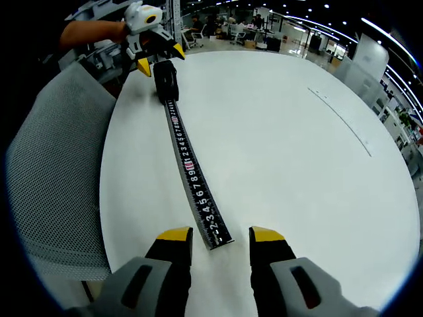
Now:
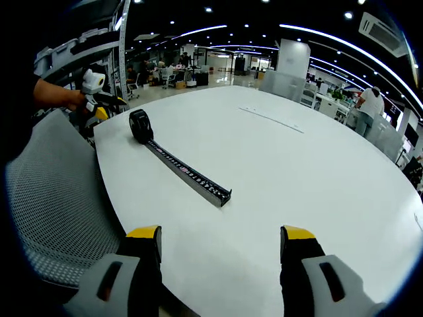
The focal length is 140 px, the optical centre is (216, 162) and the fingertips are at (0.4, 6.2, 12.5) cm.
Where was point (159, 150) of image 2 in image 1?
[176, 120]
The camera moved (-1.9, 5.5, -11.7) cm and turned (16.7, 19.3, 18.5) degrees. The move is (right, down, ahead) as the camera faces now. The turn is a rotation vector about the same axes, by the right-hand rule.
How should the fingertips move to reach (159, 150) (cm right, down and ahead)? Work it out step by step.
In image 1: (176, 120)
Lens distortion: small
Corrected for the turn = (176, 120) rotated by (-16.7, -19.3, -18.5) degrees = (113, 183)
Parallax in x = 113 − 159 = -46 px
Pixels from centre = 113 − 216 = -103 px
Depth = (focal length × move right − pixels from centre × move ahead) ÷ parallax = (140 × (-1.9) − (-103) × (-11.7)) ÷ (-46) = (-266 − 1205.1) ÷ (-46) = -1471.1 ÷ (-46) = 32.0 cm
Right of the camera ≈ -13.9 cm
Down from the camera ≈ -2.9 cm
From the fingertips = (right, down, depth) − fingertips = (-13.9, -2.9, 32.0) − (0.4, 6.2, 12.5) = (-14.3, -9.1, 19.5) cm
Between the fingers? no
